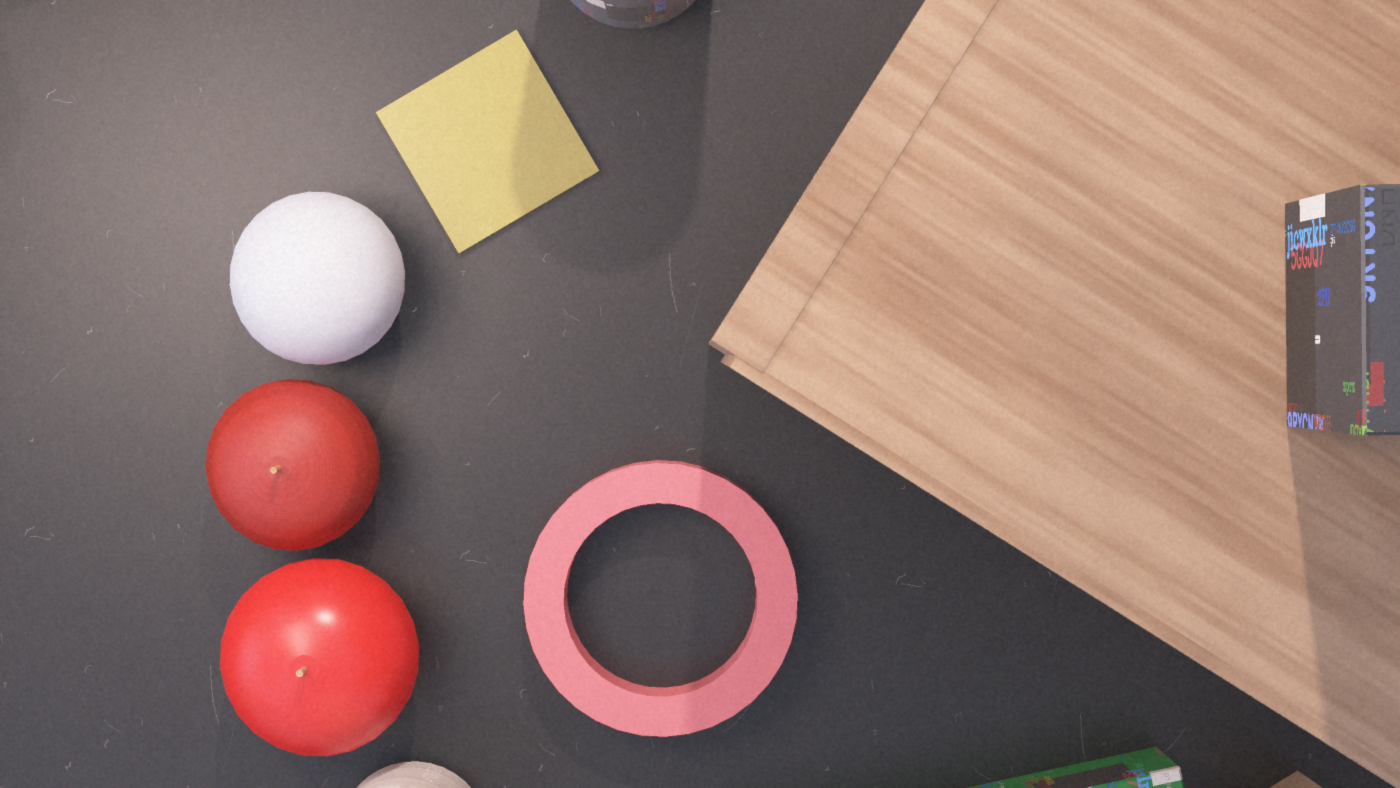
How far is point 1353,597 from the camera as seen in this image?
0.60 meters

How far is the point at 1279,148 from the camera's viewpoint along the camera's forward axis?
0.59 m

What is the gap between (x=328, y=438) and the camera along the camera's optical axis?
0.85 meters

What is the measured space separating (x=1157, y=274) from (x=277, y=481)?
1.246 feet

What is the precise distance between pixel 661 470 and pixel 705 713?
0.10 meters

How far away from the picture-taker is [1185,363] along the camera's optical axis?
0.60 m

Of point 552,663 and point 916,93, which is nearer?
point 916,93

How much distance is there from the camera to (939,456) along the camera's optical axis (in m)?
0.60

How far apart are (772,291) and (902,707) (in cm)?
35.4

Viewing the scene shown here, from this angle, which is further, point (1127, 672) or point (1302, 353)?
point (1127, 672)

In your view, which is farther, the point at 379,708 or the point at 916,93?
the point at 379,708

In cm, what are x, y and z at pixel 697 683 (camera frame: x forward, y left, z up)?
(90.1, 0.1, -11.5)

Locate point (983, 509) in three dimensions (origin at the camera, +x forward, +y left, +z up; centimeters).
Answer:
(59.7, -7.5, -3.1)

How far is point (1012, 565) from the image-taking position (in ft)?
2.98

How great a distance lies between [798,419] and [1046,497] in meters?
0.31

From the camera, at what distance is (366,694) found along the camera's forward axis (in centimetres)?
84.5

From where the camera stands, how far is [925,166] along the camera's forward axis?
59.6 centimetres
